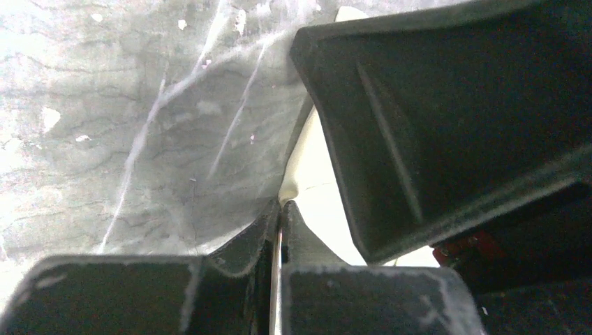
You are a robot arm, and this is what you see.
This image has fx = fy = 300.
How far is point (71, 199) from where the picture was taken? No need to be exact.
Around 10 cm.

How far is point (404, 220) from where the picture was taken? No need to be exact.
Around 7 cm.

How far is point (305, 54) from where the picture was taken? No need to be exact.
Around 10 cm.

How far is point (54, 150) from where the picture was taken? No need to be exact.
Around 9 cm.

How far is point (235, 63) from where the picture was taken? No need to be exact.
Around 11 cm.

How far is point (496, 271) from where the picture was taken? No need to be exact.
Around 6 cm.

